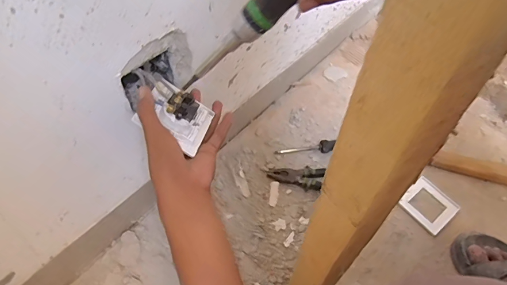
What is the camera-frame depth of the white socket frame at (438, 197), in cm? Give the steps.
Edge pixels: (410, 187), (448, 222)
Actual span across the line of sight ≈ 9.8 cm
Span in the image = √((448 - 410)² + (222 - 187)²) = 52 px
Focal length ≈ 360 px
Distance = focal length × actual span / span in the image = 360 × 9.8 / 52 = 67.8 cm
